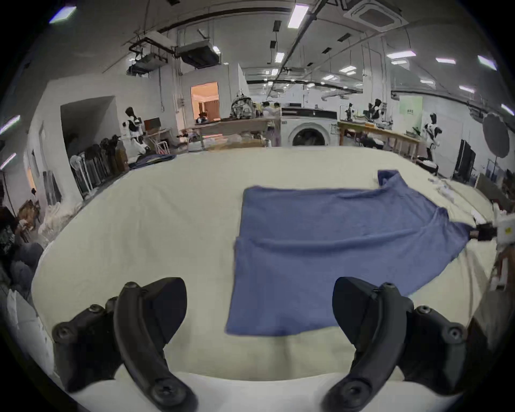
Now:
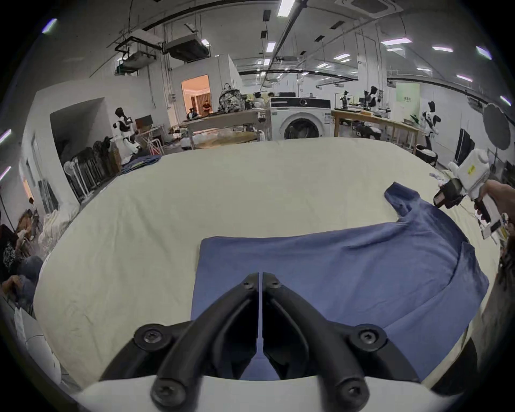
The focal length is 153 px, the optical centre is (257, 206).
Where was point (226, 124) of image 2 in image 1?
[237, 130]
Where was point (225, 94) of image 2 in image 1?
[238, 101]
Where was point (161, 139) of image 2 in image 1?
[168, 142]
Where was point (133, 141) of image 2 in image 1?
[141, 141]
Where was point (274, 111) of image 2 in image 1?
[284, 120]
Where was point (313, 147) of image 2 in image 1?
[322, 153]
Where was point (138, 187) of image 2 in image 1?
[158, 177]
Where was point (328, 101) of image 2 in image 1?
[335, 113]
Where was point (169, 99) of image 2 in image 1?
[178, 103]
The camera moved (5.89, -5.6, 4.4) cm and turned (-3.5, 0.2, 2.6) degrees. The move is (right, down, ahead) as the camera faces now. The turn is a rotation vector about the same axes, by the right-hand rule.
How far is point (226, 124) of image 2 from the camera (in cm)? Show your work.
Same point in image 1: (237, 130)
Lens distortion: too large to triangulate
Estimated depth ≈ 135.1 cm
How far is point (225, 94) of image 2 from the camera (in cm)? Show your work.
Same point in image 1: (238, 101)
Lens distortion: too large to triangulate
Estimated depth ≈ 125.1 cm
